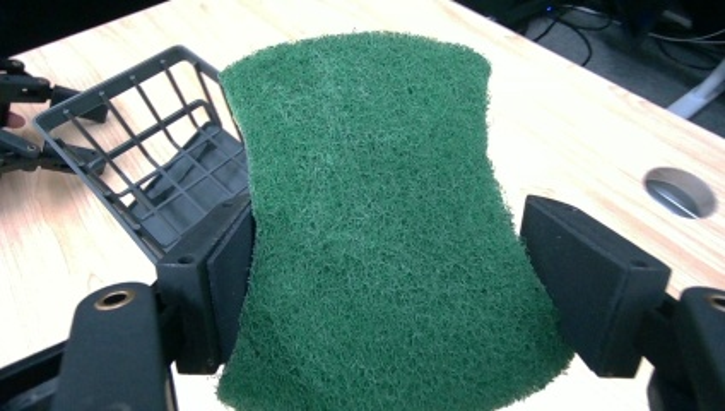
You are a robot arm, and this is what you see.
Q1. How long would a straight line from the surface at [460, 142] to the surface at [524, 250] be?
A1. About 3.0 cm apart.

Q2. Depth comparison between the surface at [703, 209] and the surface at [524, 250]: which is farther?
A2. The surface at [703, 209] sits farther back.

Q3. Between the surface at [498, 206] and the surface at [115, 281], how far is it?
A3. About 26.1 cm apart.

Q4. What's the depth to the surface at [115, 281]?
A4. Maybe 24.9 cm.

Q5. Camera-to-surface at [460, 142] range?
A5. Roughly 9.0 cm from the viewpoint.

